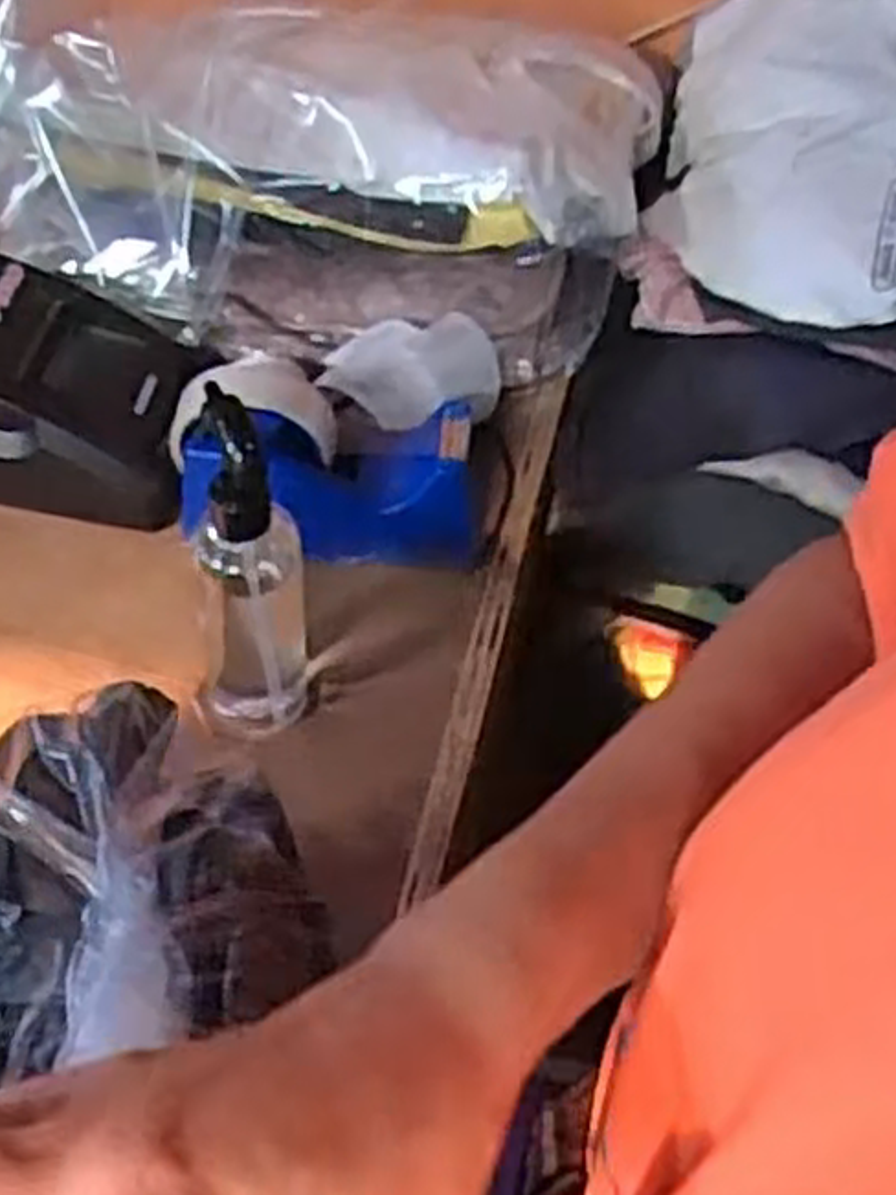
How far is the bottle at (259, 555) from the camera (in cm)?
62.1
